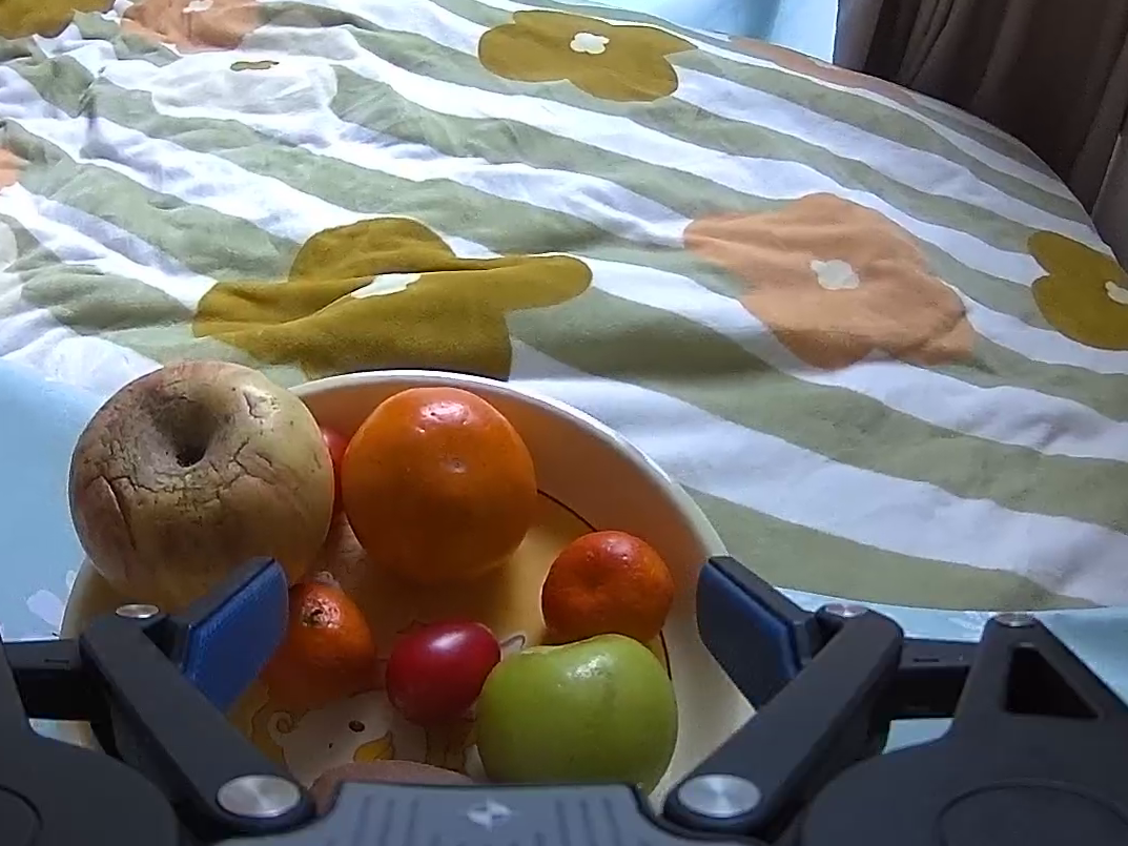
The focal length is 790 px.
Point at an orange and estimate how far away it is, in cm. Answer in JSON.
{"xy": [437, 483], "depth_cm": 22.0}
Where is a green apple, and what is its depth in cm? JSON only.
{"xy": [574, 708], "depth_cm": 17.8}
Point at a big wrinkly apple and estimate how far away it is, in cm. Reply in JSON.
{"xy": [202, 478], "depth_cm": 18.0}
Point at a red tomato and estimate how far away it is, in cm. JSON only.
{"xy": [441, 672], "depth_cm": 20.1}
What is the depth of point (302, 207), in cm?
71.4
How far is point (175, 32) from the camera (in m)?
0.980
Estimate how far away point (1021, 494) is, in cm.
50.1
